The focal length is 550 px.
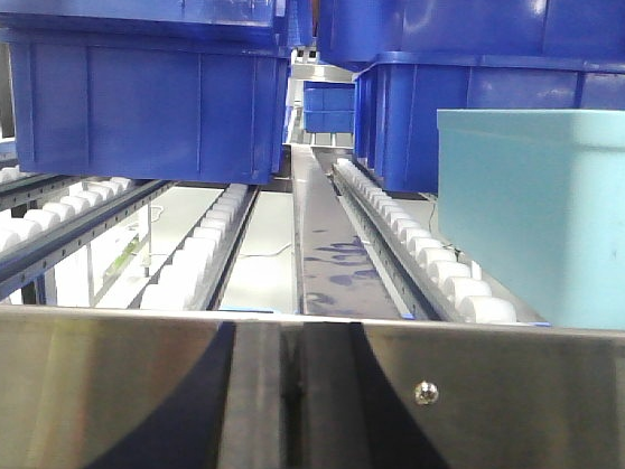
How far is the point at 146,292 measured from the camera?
1.033 ft

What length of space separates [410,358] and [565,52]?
0.642 metres

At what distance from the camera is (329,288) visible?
308 millimetres

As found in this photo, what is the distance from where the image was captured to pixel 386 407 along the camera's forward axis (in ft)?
0.288

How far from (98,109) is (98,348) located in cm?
52.0

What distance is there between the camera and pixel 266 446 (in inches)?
2.98

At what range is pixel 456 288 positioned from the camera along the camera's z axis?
0.347 m

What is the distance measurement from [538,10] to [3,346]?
724 mm

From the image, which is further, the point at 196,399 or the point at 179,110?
the point at 179,110

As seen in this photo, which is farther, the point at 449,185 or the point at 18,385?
the point at 449,185

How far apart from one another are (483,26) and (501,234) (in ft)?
1.542

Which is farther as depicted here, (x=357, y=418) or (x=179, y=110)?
(x=179, y=110)

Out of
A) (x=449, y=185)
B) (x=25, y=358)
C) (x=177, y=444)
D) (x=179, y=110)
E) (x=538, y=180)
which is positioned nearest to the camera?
(x=177, y=444)

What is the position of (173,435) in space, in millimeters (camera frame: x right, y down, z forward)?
(-19, 28, 77)

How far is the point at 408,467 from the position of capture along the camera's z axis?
0.246 feet

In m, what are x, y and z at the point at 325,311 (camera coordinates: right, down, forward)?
(0.006, 0.037, 0.272)

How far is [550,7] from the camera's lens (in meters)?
0.708

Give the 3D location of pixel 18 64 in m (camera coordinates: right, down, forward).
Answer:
(-0.340, -0.197, 0.617)

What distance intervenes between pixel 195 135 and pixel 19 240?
0.960 feet

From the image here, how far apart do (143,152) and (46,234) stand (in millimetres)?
240

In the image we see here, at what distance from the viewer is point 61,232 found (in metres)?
0.475

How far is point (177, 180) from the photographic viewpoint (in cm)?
69.5

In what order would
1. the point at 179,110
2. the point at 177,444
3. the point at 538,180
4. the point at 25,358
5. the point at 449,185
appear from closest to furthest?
1. the point at 177,444
2. the point at 25,358
3. the point at 538,180
4. the point at 449,185
5. the point at 179,110
